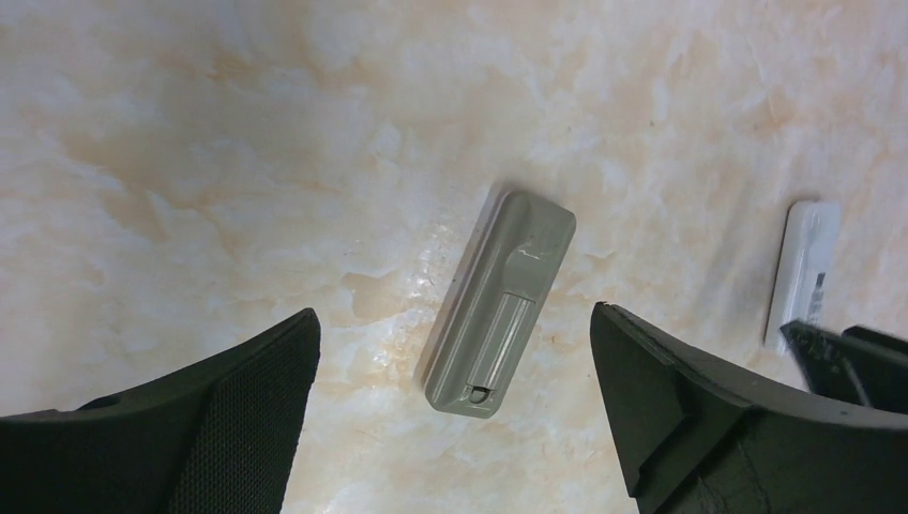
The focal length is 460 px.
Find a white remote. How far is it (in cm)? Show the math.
Position in the image: (803, 262)
Edge pixels: (776, 271), (824, 280)
Size in pixels = sqrt((824 - 776)^2 + (280 - 271)^2) = 49 px
Physical size: about 3.8 cm
Distance from the camera = focal length * physical size / size in pixels = 460 * 3.8 / 49 = 35.7 cm
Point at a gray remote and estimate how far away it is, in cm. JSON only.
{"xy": [498, 305], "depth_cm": 25.1}
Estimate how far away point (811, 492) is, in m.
0.061
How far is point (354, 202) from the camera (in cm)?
22.8
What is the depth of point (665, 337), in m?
0.120
